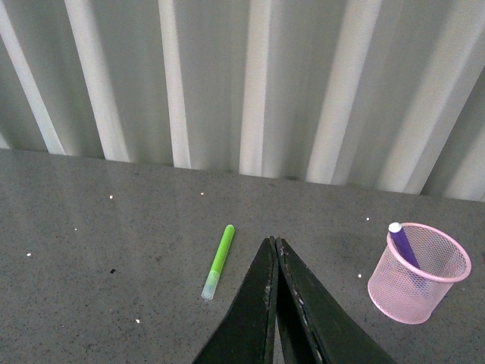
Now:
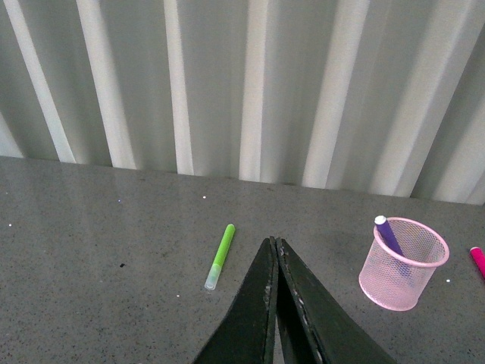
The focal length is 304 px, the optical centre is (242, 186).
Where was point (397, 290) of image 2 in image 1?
[411, 303]
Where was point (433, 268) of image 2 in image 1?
[453, 282]
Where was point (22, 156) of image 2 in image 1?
[8, 147]
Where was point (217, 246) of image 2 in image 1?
[215, 249]
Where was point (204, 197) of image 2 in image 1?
[201, 193]
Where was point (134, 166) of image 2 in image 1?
[127, 158]
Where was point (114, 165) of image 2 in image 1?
[107, 158]
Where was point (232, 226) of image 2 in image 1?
[231, 227]
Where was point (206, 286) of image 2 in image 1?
[203, 295]
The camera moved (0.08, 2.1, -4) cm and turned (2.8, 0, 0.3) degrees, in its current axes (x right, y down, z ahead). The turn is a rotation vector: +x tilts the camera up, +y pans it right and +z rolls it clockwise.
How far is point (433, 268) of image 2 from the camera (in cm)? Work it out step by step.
In image 1: (453, 282)
Lens distortion: small
With the camera's turn undone = (453, 282) rotated by (-2.8, 0, -0.3) degrees = (457, 297)
Disparity in y = 297 - 268 = 29 px
Pixels from centre = 297 - 186 = 111 px
Depth = (focal length * move down - pixels from centre * move ahead) / disparity = (304 * 2.1 - 111 * (-4)) / 29 = (638.4 - (-444)) / 29 = 1082.4 / 29 = 37.3 cm
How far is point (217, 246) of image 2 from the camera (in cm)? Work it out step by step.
In image 1: (215, 249)
Lens distortion: small
With the camera's turn undone = (215, 249) rotated by (-2.8, 0, -0.3) degrees = (215, 265)
Disparity in y = 265 - 246 = 19 px
Pixels from centre = 265 - 186 = 79 px
Depth = (focal length * move down - pixels from centre * move ahead) / disparity = (304 * 2.1 - 79 * (-4)) / 19 = (638.4 - (-316)) / 19 = 954.4 / 19 = 50.2 cm
